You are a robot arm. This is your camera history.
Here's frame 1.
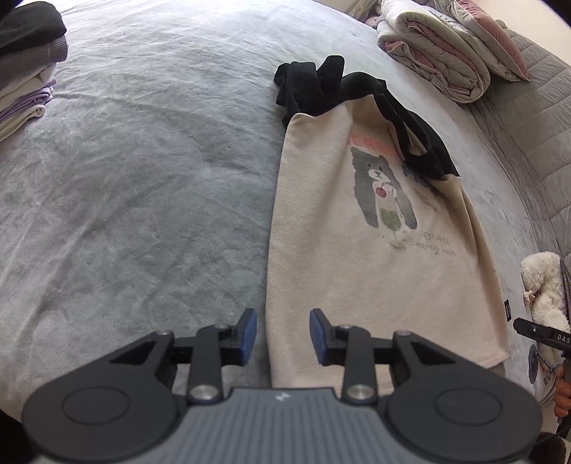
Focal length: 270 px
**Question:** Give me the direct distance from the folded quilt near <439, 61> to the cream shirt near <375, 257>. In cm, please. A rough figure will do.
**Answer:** 105 centimeters

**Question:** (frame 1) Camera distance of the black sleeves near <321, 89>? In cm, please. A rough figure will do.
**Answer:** 30 centimeters

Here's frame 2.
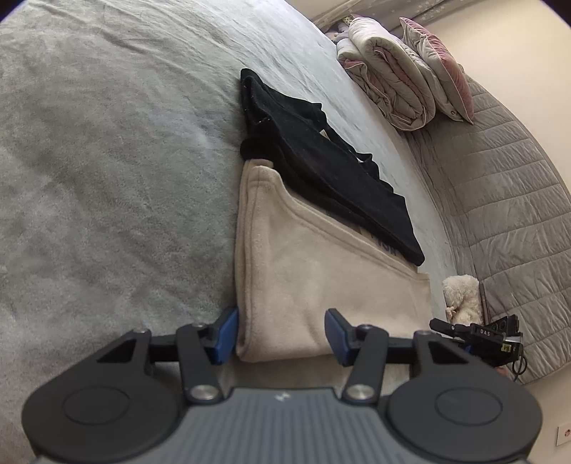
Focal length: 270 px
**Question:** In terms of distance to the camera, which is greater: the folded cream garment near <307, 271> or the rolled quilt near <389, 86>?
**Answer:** the rolled quilt

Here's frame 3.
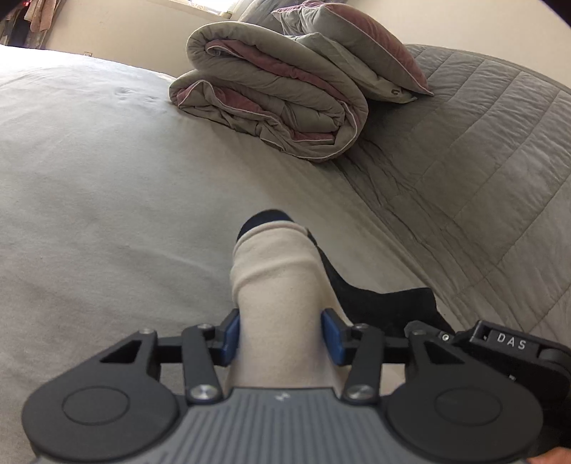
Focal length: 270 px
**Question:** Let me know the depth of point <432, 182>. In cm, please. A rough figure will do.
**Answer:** 53 centimeters

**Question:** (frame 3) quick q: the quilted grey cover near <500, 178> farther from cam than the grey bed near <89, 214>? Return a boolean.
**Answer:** true

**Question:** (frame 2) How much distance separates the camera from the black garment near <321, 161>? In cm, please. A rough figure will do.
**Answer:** 29 centimeters

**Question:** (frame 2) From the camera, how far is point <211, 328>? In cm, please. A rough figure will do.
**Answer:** 10 centimeters

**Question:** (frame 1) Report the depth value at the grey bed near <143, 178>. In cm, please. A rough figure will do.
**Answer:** 20 centimeters

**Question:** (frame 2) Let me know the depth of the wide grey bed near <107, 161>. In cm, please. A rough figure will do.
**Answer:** 12 centimeters

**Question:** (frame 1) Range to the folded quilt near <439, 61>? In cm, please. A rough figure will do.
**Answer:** 72 centimeters

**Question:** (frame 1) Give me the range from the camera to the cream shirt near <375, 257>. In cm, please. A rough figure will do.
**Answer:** 25 centimeters

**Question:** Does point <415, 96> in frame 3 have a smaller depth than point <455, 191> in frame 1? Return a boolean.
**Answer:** false

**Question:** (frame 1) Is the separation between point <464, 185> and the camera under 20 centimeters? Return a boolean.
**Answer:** false

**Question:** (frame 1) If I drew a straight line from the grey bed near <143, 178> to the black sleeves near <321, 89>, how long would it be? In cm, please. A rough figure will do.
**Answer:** 24 centimeters

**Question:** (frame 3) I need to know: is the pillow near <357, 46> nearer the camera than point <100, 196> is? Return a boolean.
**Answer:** false

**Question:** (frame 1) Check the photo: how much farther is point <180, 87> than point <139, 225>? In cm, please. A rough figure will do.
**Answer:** 8 centimeters

